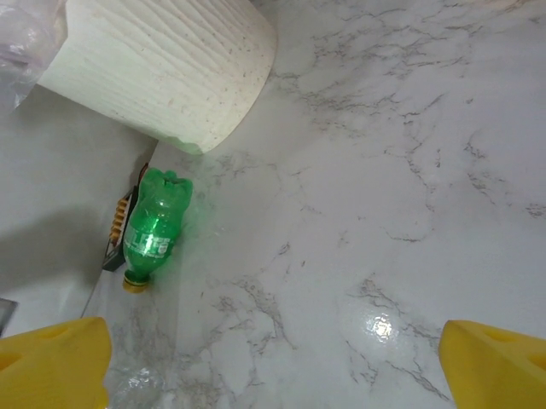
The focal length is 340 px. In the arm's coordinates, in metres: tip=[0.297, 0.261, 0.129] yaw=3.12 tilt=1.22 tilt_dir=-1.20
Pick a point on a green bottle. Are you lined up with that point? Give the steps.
Green bottle: pixel (154, 226)
Spot straight below the gripper: (447, 381)
Offset right in the image ≈ -0.266 m
Offset up in the image ≈ 0.182 m
Image right, in the arm's axes = (cos(yaw), sin(yaw)) = (cos(3.12), sin(3.12)) = (-1.000, 0.022)
Image up, in the arm's axes = (-sin(yaw), cos(yaw)) = (-0.022, -1.000)
Move = offset right × image right + offset up × image up = -0.266 × (-1.000, 0.022) + 0.182 × (-0.022, -1.000) = (0.262, -0.188) m
New position = tip + move = (0.297, 0.261) + (0.262, -0.188) = (0.559, 0.073) m
Distance to move = √(0.262² + (-0.188)²) = 0.322 m
Lined up (within 0.02 m)? 0.322 ≥ 0.02, so no
